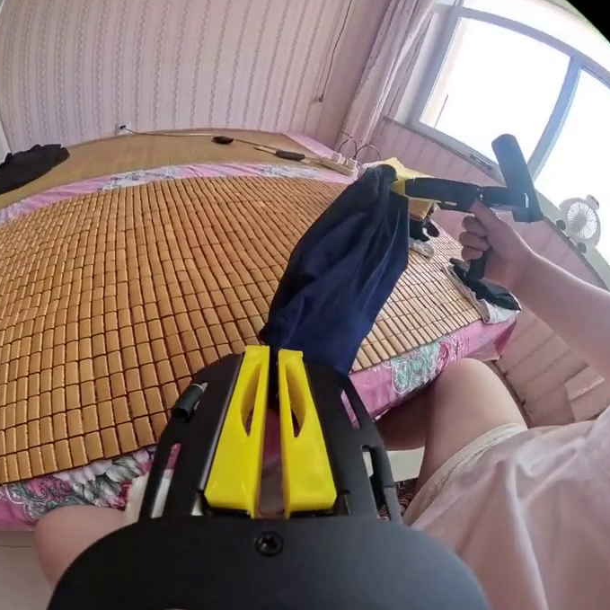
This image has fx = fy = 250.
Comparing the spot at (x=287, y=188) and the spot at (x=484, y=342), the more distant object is the spot at (x=287, y=188).
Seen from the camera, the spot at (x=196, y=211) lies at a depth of 58 cm.
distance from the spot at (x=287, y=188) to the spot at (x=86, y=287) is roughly 67 cm
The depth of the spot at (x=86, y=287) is 34 cm.
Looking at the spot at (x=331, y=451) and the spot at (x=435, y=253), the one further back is the spot at (x=435, y=253).
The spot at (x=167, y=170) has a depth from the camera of 75 cm.
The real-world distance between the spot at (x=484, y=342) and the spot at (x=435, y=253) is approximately 33 cm.
